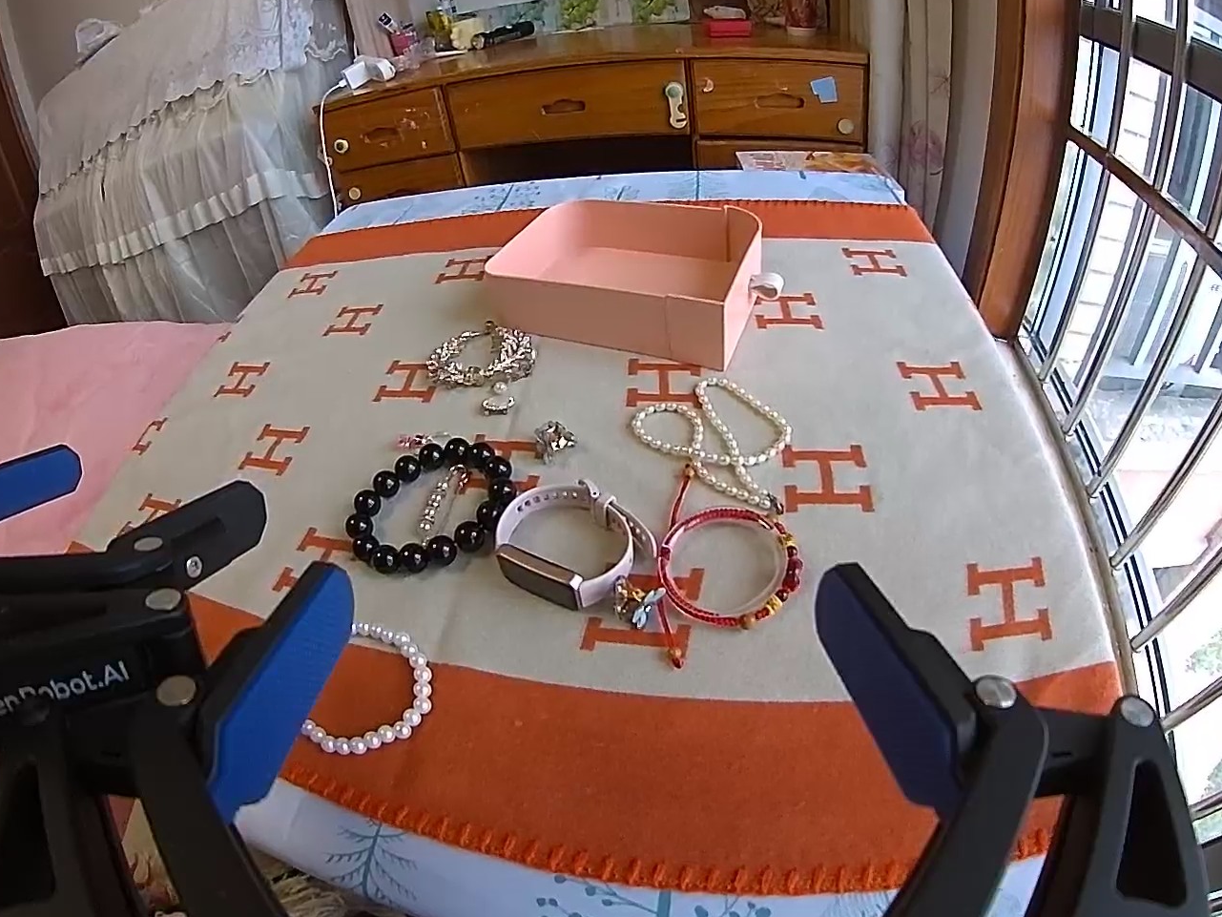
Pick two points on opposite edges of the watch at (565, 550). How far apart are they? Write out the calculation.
Real size ≈ 6.0 cm
Opposite edges: (525, 590), (616, 500)
Size in the image = √((616 - 525)² + (590 - 500)²) = 128 px
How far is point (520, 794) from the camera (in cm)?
19.1
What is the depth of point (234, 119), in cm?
110.1
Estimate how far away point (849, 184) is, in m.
0.548
